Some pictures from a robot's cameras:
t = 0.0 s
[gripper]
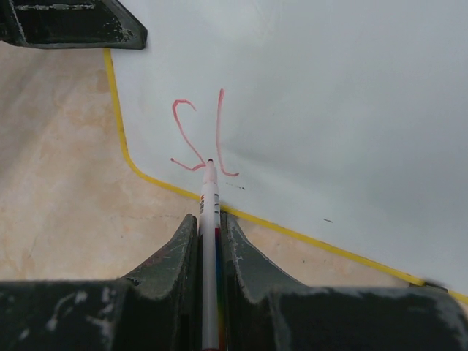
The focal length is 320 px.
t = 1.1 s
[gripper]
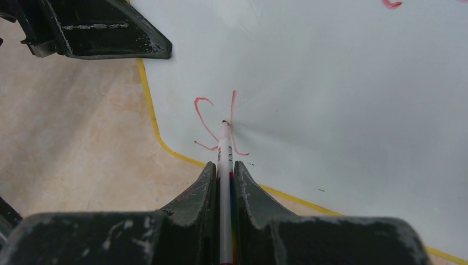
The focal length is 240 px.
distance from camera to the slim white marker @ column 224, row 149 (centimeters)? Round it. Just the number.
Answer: 16
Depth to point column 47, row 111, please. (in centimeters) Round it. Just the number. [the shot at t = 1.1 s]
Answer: 34
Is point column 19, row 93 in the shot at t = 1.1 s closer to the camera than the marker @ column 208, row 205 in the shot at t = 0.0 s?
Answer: Nope.
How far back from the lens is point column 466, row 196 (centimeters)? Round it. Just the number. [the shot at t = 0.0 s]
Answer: 17
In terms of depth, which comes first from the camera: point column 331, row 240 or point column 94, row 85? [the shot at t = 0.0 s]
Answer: point column 331, row 240
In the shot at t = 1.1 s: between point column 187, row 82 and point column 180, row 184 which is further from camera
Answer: point column 180, row 184
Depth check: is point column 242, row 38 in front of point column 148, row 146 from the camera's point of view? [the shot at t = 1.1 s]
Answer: Yep.
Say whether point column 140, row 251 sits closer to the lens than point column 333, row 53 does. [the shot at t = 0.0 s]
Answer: Nope.
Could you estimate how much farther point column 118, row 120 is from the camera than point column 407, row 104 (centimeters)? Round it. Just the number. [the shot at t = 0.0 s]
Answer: 9
